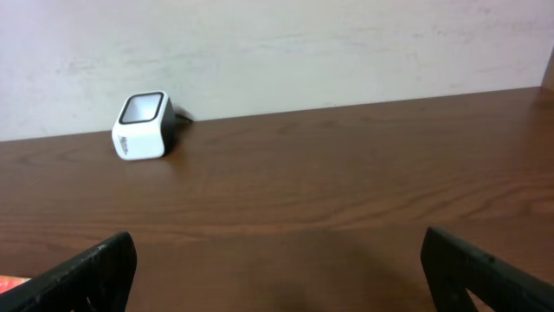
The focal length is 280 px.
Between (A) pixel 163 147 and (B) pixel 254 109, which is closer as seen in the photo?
(A) pixel 163 147

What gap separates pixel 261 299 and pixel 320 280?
5.6 cm

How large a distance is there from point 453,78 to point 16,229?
776 mm

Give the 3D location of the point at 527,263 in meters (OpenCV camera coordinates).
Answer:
(0.225, 0.097, 0.247)

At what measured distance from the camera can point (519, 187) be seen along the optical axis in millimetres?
331

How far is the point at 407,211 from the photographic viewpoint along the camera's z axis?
318 millimetres

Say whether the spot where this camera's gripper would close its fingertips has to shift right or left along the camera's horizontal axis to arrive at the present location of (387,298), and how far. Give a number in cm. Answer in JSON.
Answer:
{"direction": "right", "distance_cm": 9.6}

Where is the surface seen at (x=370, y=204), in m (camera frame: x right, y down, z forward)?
(0.114, 0.059, 0.334)

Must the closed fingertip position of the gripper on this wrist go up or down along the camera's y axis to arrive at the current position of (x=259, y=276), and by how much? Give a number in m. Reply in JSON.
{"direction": "down", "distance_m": 0.082}

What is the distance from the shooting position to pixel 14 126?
62.2cm

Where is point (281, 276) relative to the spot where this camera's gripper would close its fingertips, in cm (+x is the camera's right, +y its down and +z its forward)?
(0.7, 8.1, 17.1)

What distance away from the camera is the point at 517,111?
0.493 meters

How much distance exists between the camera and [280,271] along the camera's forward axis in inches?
10.66

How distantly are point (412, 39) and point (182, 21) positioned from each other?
0.431 metres

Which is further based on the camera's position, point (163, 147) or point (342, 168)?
point (163, 147)

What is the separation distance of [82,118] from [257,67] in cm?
40.2

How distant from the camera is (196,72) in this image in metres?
0.558

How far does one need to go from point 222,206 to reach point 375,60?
40.8 centimetres

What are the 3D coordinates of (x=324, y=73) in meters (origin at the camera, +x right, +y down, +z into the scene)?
(0.099, -0.162, 0.558)

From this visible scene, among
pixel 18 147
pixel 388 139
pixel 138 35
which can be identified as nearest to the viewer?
pixel 388 139

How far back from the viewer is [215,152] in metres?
0.484

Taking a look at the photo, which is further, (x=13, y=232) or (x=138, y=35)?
(x=138, y=35)

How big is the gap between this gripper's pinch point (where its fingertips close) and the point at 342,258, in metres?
0.203

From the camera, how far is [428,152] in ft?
1.352

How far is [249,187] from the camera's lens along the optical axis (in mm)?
391

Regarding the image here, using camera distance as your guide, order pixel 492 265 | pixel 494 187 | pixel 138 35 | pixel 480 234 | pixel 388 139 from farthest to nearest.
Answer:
pixel 138 35 > pixel 388 139 > pixel 494 187 > pixel 480 234 > pixel 492 265

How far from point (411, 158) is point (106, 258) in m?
0.410
